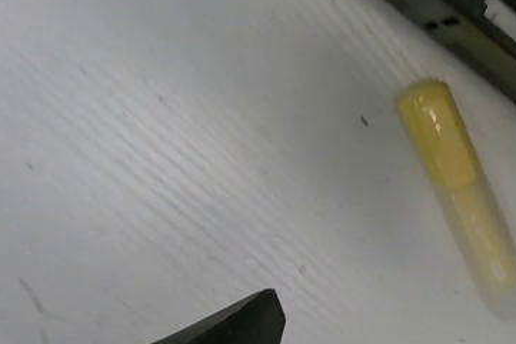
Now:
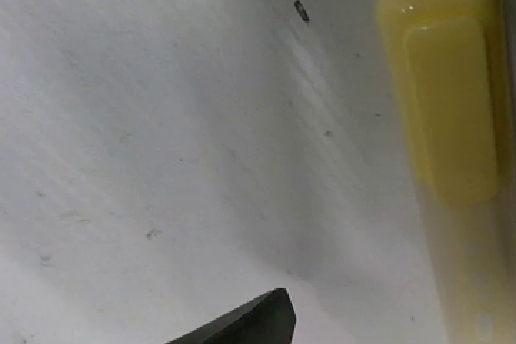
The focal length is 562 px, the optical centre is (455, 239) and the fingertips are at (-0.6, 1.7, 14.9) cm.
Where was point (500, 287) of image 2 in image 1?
[497, 235]
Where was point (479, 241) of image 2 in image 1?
[475, 207]
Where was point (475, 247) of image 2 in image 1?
[474, 212]
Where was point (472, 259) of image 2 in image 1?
[475, 221]
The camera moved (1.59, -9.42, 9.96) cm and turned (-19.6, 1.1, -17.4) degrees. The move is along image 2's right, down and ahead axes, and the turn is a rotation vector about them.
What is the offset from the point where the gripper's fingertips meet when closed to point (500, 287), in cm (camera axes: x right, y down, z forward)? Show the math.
Same point in image 1: (497, 235)
Lens distortion: small
Corrected for the turn = (497, 235) rotated by (19.6, -1.1, 17.4) degrees = (518, 50)
Disparity in y = 50 - 287 = -237 px
Pixels from centre = 50 - 239 = -189 px
Depth = (focal length * move down - pixels from centre * move ahead) / disparity = (562 * (-9.42) - (-189) * 9.96) / (-237) = (-5294.04 - (-1882.44)) / (-237) = -3411.6 / (-237) = 14.4 cm
Right of the camera = (x - centre x) * depth / focal length = (500 - 455) * 14.4 / 562 = 1.2 cm
Down from the camera = (y - centre y) * depth / focal length = (287 - 239) * 14.4 / 562 = 1.2 cm
Offset = (right, down, depth) - fingertips = (1.2, 1.2, 14.4) - (-0.6, 1.7, 14.9) = (1.8, -0.5, -0.5) cm
Would closing now pinch that exact spot? yes
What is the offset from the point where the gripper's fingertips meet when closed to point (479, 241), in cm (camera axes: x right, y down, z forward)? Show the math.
Same point in image 1: (475, 207)
Lens distortion: small
Corrected for the turn = (475, 207) rotated by (19.6, -1.1, 17.4) degrees = (506, 12)
Disparity in y = 12 - 241 = -229 px
Pixels from centre = 12 - 239 = -227 px
Depth = (focal length * move down - pixels from centre * move ahead) / disparity = (562 * (-9.42) - (-227) * 9.96) / (-229) = (-5294.04 - (-2260.92)) / (-229) = -3033.12 / (-229) = 13.2 cm
Right of the camera = (x - centre x) * depth / focal length = (479 - 455) * 13.2 / 562 = 0.6 cm
Down from the camera = (y - centre y) * depth / focal length = (241 - 239) * 13.2 / 562 = 0.0 cm
Offset = (right, down, depth) - fingertips = (0.6, 0.0, 13.2) - (-0.6, 1.7, 14.9) = (1.2, -1.7, -1.7) cm
Would closing now pinch that exact spot? no
